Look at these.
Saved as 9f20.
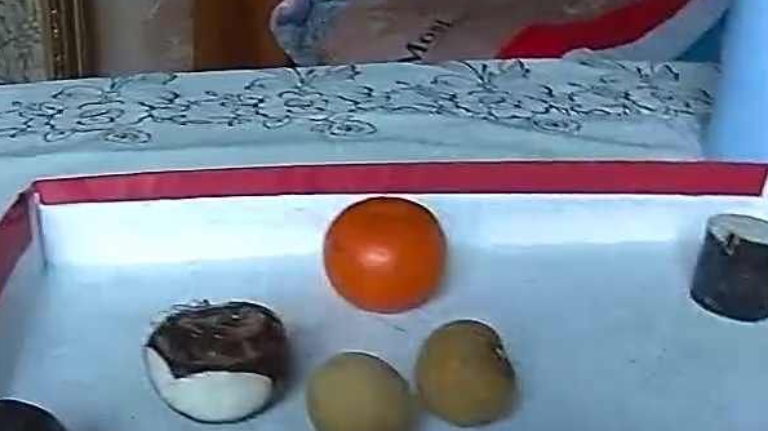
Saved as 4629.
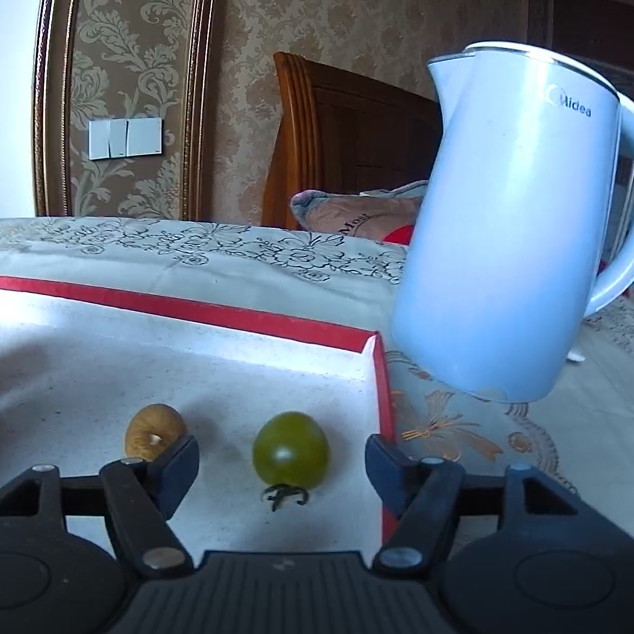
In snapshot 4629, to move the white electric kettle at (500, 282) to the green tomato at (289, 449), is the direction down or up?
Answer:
Down.
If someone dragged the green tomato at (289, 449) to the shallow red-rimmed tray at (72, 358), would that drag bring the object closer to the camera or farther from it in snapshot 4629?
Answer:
Farther.
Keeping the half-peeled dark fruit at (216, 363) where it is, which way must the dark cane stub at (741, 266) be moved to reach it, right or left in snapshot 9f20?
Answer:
Left.
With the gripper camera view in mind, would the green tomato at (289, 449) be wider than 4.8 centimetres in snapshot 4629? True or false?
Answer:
False.
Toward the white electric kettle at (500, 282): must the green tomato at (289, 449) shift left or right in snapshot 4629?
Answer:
Right.
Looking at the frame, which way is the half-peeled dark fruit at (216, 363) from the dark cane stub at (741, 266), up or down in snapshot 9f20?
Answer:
Down.
